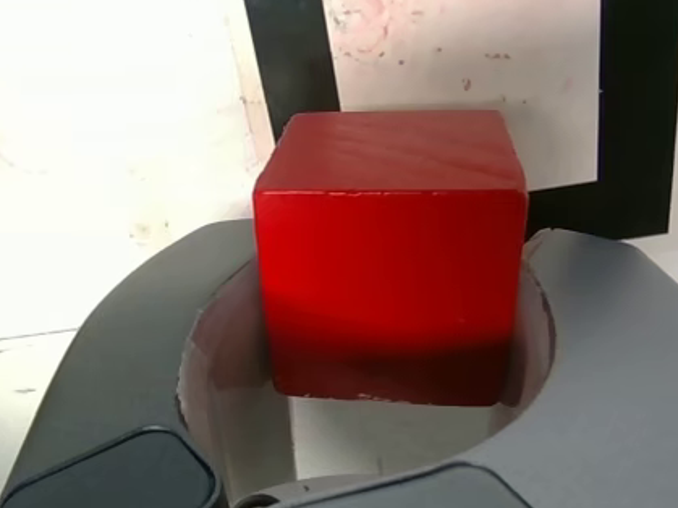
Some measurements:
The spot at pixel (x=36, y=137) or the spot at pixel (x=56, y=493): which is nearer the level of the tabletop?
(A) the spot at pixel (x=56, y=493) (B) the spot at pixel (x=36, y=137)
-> (B) the spot at pixel (x=36, y=137)
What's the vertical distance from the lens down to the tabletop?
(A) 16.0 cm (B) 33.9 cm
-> (A) 16.0 cm
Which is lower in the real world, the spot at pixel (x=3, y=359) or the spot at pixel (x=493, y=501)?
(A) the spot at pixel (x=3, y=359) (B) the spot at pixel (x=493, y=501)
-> (A) the spot at pixel (x=3, y=359)
